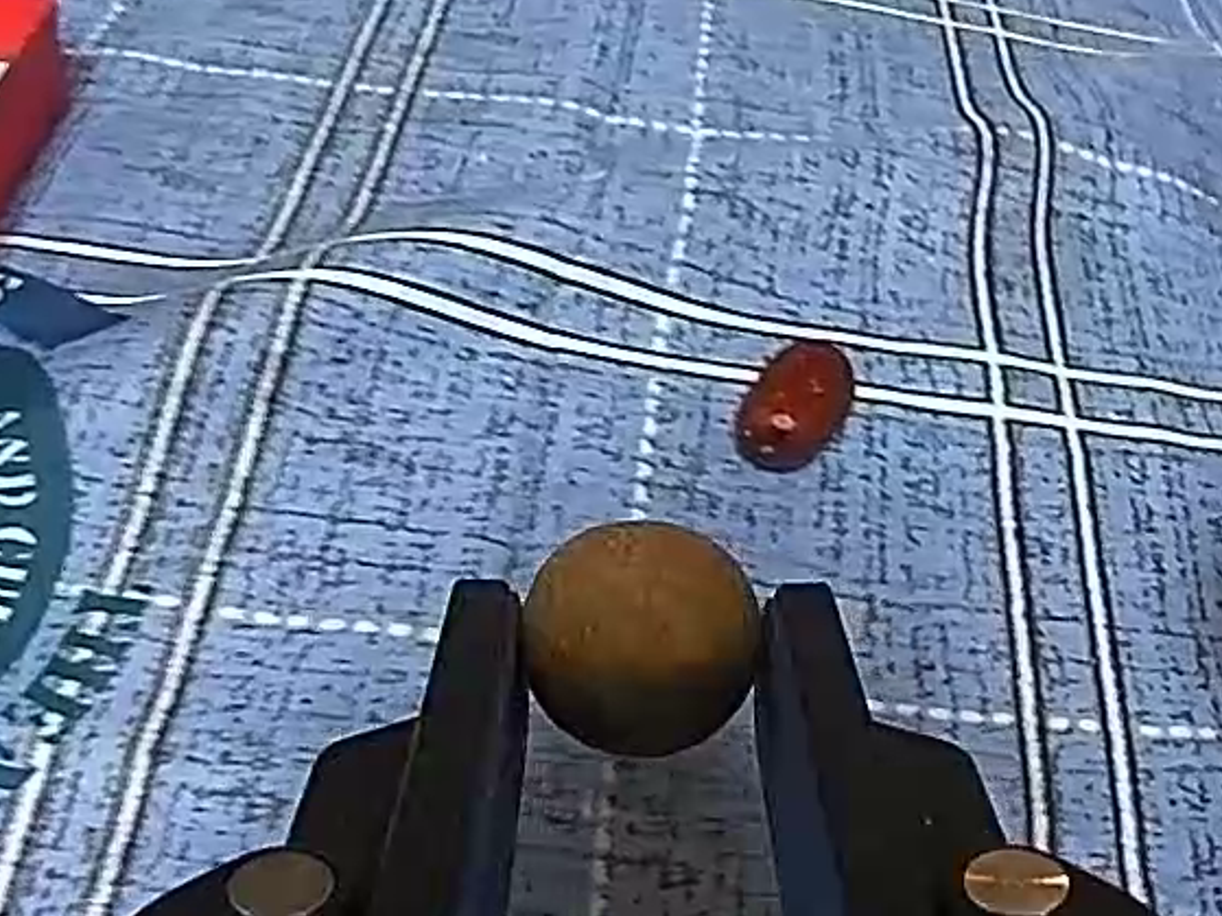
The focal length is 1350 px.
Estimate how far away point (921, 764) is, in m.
0.091
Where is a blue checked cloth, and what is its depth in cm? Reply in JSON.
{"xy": [523, 51], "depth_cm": 33.4}
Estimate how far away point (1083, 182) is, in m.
0.310
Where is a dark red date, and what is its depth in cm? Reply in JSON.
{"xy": [792, 407], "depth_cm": 23.7}
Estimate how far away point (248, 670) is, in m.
0.201
